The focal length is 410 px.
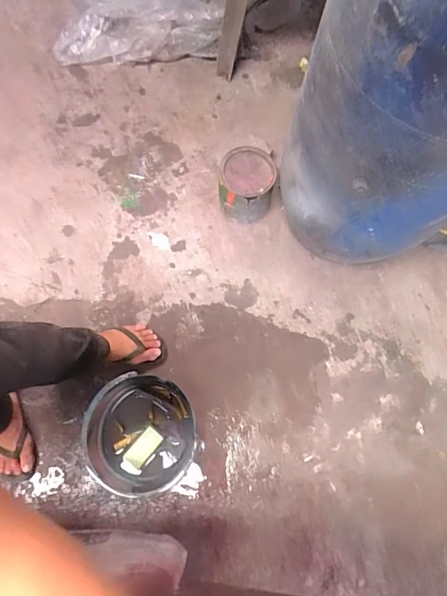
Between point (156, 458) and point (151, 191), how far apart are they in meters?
0.830

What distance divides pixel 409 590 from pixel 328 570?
222mm

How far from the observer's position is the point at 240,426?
3.867 feet

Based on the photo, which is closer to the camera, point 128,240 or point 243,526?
point 243,526

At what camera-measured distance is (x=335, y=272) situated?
1.319m

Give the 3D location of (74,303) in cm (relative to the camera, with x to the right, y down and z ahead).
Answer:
(-44.8, 1.5, 124.8)

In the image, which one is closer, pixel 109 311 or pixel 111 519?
pixel 111 519

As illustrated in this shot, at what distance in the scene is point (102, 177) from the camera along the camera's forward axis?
4.585ft

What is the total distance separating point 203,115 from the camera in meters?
1.535

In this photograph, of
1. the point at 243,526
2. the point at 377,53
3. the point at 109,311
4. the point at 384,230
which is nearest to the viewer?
the point at 377,53

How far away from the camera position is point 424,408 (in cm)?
121.8

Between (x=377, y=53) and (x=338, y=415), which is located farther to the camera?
(x=338, y=415)

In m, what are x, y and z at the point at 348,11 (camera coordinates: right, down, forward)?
(0.195, -0.446, 0.634)

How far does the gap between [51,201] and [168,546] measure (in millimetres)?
1060

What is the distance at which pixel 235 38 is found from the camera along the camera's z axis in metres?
1.395

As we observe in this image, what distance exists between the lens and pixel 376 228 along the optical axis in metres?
0.960

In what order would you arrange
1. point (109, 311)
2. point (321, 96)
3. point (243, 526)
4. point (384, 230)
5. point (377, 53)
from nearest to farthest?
point (377, 53) < point (321, 96) < point (384, 230) < point (243, 526) < point (109, 311)

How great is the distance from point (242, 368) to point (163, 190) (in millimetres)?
639

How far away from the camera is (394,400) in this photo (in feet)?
3.993

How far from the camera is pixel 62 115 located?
139.9 cm

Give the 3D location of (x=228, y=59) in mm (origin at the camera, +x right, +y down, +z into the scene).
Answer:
(19, -865, 1486)

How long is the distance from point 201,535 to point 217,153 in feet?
3.716

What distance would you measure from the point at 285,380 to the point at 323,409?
0.435 feet
